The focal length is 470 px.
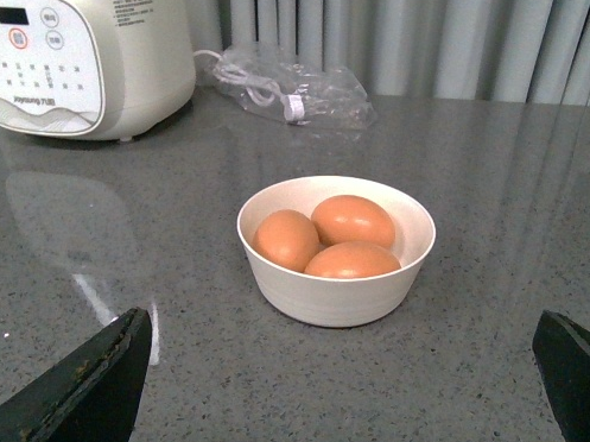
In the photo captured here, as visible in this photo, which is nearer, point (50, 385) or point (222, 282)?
point (50, 385)

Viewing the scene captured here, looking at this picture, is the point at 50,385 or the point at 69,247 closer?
the point at 50,385

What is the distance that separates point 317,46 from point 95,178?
1.222ft

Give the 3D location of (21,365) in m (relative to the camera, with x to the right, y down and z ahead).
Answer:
(-0.145, 0.077, 0.250)

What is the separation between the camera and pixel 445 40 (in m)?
0.650

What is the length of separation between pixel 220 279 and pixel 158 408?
10.0cm

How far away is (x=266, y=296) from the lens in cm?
28.3

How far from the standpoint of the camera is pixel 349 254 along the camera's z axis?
263 millimetres

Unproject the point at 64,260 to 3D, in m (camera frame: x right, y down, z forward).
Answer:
(-0.161, 0.028, 0.330)

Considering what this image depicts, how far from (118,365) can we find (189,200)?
1.080 ft

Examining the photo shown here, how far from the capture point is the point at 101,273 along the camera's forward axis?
1.040 feet

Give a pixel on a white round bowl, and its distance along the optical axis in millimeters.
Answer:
[331,296], 248 millimeters

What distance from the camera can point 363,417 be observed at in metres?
0.225

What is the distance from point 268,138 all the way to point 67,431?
47.6cm

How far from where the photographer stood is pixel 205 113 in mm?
596

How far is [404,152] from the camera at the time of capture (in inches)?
19.81

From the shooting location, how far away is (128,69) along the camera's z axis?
0.454m

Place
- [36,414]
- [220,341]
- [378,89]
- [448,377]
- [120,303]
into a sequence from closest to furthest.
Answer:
[36,414] → [448,377] → [220,341] → [120,303] → [378,89]
